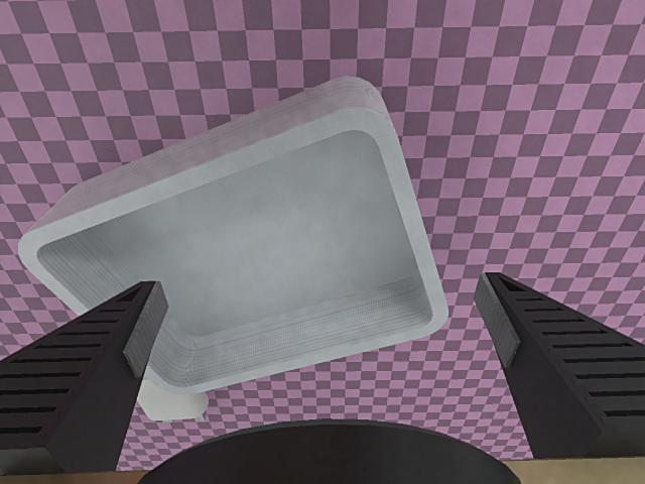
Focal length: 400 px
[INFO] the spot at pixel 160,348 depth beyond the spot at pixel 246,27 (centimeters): 6.7
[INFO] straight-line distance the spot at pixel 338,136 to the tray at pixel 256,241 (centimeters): 6.4
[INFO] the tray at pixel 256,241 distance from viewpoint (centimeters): 18.9
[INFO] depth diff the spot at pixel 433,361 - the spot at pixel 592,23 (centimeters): 11.1
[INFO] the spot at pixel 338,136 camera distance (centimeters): 15.8
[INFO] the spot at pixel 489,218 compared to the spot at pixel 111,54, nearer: spot at pixel 111,54
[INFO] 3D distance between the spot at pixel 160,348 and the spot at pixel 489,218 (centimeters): 17.3
